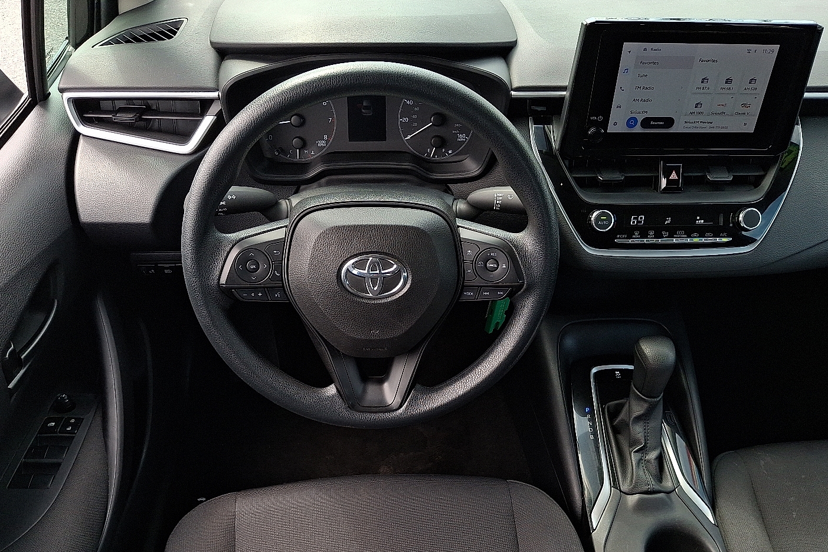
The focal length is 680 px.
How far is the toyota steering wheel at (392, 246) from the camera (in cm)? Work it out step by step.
Edge pixels: (181, 243), (558, 243)
True size ~ 38.6 cm
Size in pixels = 558 - 181 = 377 px
Distance from the camera = focal length * true size / size in pixels = 680 * 38.6 / 377 = 69.6 cm
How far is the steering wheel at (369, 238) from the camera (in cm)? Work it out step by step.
Edge pixels: (182, 243), (558, 243)
True size ~ 38.5 cm
Size in pixels = 558 - 182 = 376 px
Distance from the camera = focal length * true size / size in pixels = 680 * 38.5 / 376 = 69.6 cm
